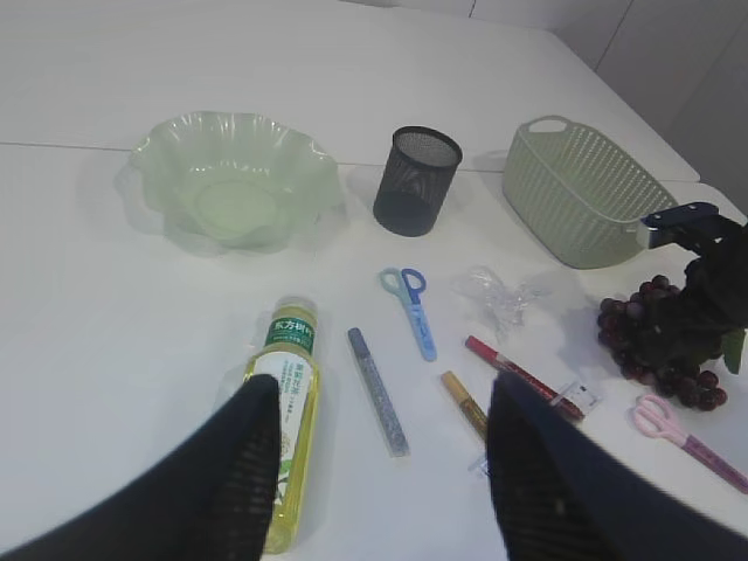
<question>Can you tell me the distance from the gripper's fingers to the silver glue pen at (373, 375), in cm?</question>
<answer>About 40.3 centimetres</answer>
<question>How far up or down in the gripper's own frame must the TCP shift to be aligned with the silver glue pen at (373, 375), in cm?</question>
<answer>21.0 centimetres down</answer>
